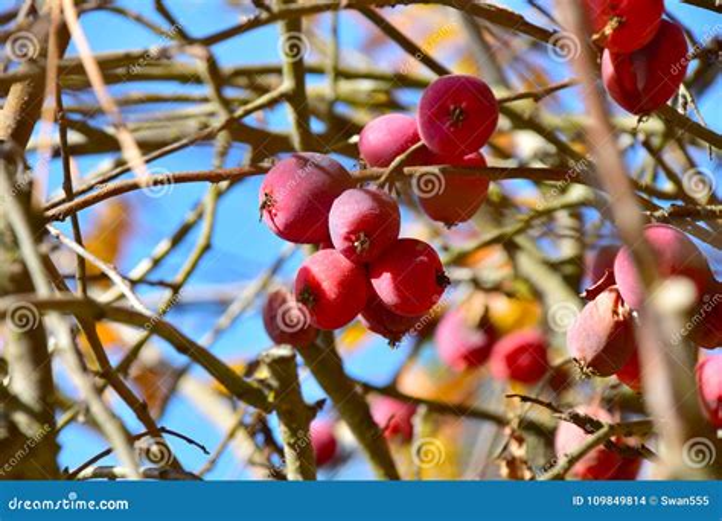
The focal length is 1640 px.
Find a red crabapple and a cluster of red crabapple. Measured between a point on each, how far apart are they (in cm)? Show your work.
Red crabapple: at (664, 261), depth ≈ 45.1 cm
Cluster of red crabapple: at (375, 218), depth ≈ 47.0 cm
Gap across the image ≈ 8.0 cm
Depth gap = 47.0 − 45.1 = 1.9 cm
Total distance = √(gap across the image² + depth gap²) = √(8.0² + 1.9²) = 8.2 cm
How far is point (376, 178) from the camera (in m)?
0.492
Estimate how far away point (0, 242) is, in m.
0.555
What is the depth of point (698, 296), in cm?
45.7
